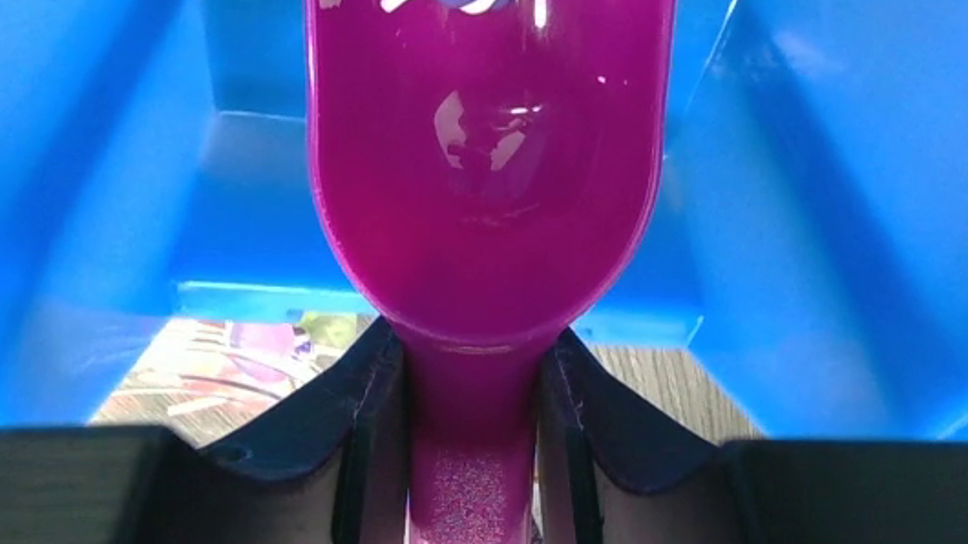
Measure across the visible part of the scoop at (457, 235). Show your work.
True span ≈ 5.0 cm
Opposite edges: (327, 235), (640, 235)
Span in pixels = 640 − 327 = 313 px
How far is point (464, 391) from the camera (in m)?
0.113
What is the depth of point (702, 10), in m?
0.180
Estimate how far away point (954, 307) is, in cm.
11.7
